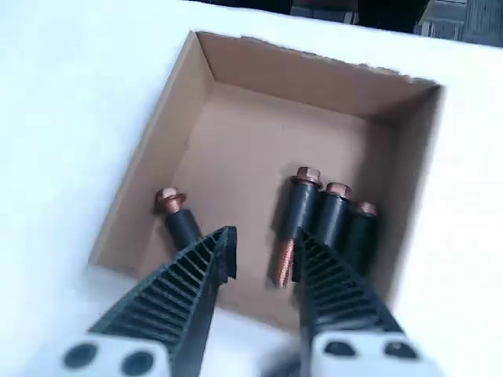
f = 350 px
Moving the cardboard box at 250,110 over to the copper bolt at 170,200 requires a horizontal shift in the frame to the left.
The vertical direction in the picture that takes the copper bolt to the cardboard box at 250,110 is up.
